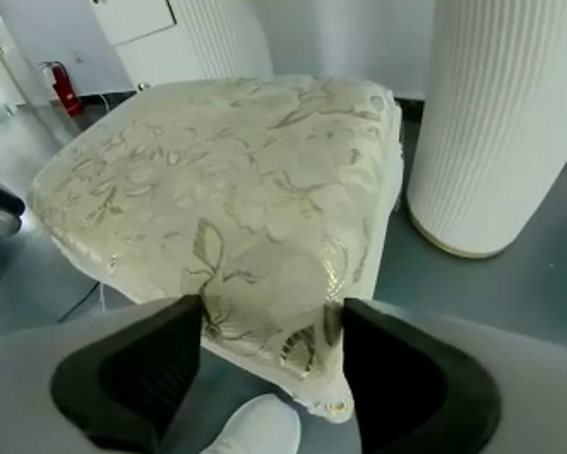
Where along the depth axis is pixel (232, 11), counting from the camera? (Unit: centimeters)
40.6 cm

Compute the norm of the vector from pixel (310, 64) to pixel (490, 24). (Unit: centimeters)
67.9 cm

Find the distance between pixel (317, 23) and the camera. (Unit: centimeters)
64.1 cm

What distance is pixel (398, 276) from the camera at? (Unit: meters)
0.509 m

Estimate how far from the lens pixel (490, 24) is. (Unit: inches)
7.8 in

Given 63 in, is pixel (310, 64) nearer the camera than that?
yes

